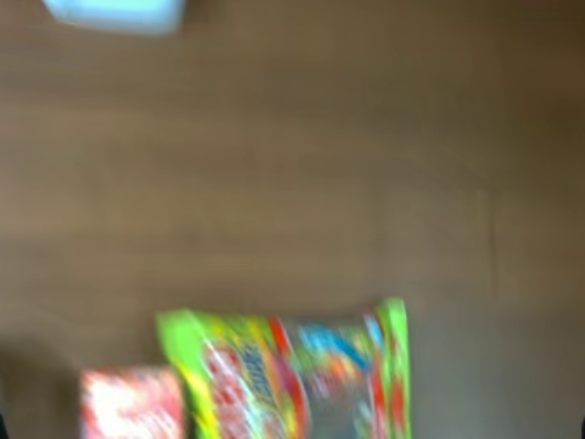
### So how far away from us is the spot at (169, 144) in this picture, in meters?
0.398 meters

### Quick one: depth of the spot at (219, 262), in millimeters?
390 millimeters

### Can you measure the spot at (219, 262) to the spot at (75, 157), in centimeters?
11.9 centimeters

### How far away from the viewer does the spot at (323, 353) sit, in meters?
0.364 meters

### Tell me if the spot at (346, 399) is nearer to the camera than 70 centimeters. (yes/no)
yes

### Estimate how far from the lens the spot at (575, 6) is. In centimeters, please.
56.4 centimeters

